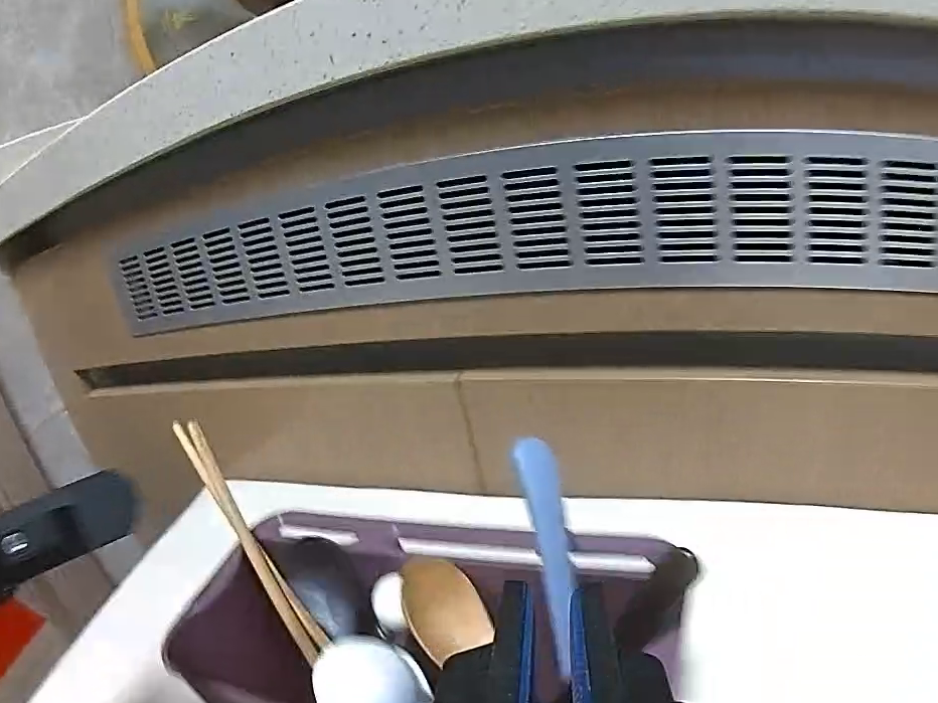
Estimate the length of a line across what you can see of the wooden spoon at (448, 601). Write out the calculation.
Actual size ~ 2.8 cm
Edge pixels: (407, 622), (475, 588)
Size in the image = sqrt((475 - 407)**2 + (622 - 588)**2) = 76 px
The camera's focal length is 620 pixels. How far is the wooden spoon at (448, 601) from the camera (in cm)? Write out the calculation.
Depth = focal length * actual size / size in the image = 620 * 2.8 / 76 = 22.8 cm
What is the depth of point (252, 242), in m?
0.360
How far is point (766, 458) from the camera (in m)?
0.346
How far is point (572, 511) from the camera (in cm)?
38.5
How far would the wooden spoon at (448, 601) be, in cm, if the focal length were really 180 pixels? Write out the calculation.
Depth = focal length * actual size / size in the image = 180 * 2.8 / 76 = 6.6 cm
